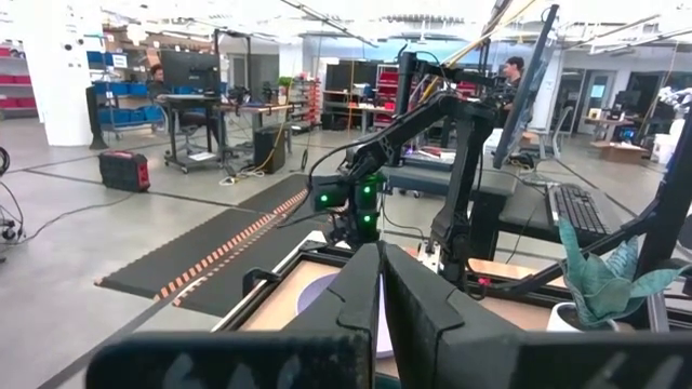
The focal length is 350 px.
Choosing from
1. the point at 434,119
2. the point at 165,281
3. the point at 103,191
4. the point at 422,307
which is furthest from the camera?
the point at 103,191

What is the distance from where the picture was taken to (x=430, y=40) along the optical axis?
4.815m

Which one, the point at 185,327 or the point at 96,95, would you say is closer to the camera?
the point at 185,327

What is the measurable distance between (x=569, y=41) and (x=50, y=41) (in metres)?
6.399

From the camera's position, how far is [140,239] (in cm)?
246.3

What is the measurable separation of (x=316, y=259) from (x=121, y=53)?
509.8 centimetres

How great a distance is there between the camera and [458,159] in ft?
2.345

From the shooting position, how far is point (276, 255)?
2.316m

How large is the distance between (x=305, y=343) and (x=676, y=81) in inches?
244.90

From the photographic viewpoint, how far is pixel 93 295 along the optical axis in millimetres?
1879

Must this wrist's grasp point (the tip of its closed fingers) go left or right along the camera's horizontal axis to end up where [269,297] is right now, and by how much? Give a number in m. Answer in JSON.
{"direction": "left", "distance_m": 0.180}

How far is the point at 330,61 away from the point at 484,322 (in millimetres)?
5388

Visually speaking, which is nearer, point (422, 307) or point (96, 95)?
point (422, 307)

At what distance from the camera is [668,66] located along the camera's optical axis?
439.8 centimetres

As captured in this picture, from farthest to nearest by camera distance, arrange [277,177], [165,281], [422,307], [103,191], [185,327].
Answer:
1. [277,177]
2. [103,191]
3. [165,281]
4. [185,327]
5. [422,307]

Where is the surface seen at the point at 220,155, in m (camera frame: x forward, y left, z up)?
(4.568, 1.688, 0.562)

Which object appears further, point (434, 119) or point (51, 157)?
point (51, 157)

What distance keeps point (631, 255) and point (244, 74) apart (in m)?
5.209

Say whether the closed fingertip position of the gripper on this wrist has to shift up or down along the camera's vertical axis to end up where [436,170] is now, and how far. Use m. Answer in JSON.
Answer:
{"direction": "up", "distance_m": 0.126}

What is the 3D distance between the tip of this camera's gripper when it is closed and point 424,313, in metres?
0.044

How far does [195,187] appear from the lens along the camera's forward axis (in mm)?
3506

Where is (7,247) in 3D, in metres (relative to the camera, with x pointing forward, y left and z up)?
(2.274, 2.243, -0.328)

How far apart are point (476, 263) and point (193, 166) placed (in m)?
4.027

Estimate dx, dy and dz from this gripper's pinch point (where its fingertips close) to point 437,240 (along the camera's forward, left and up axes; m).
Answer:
(0.704, -0.195, -0.080)

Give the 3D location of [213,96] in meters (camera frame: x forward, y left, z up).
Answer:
(4.567, 1.777, 1.327)

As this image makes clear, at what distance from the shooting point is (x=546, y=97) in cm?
464.3

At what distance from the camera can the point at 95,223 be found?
2.662 meters
